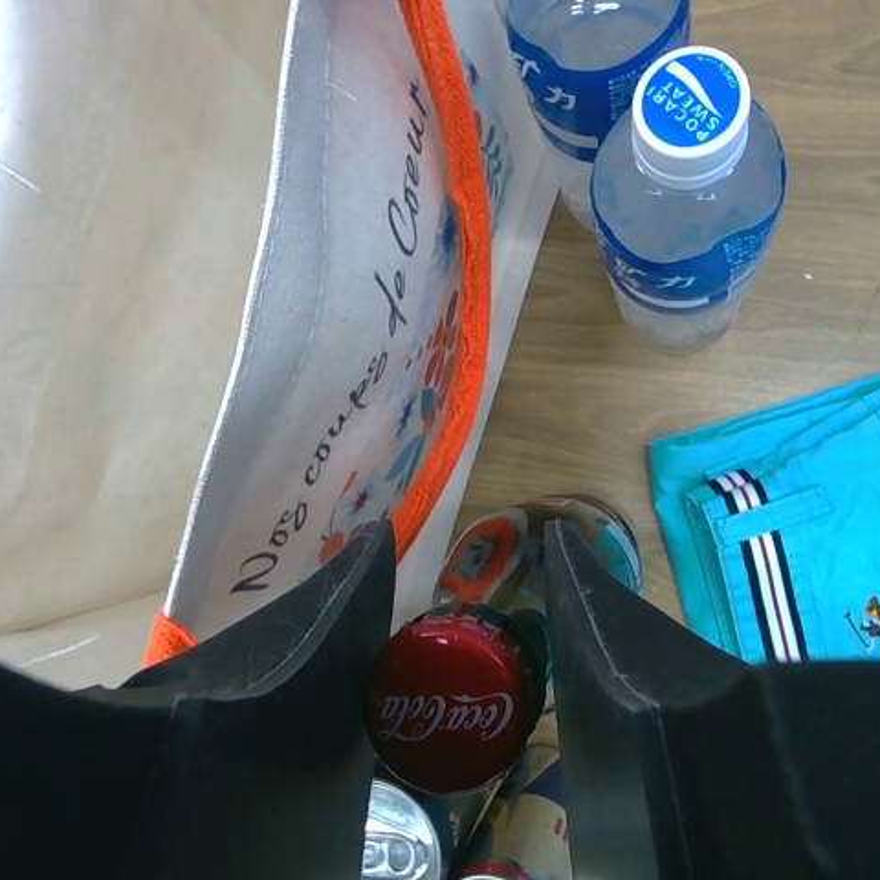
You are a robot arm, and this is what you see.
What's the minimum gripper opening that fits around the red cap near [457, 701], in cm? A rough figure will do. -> About 3cm across.
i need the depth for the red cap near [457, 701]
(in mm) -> Maybe 107mm.
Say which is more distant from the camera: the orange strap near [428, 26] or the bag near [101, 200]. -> The more distant is the bag.
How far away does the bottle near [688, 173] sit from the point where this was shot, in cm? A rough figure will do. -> Estimated at 19cm.
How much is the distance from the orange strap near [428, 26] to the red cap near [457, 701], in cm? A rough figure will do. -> It comes to 17cm.
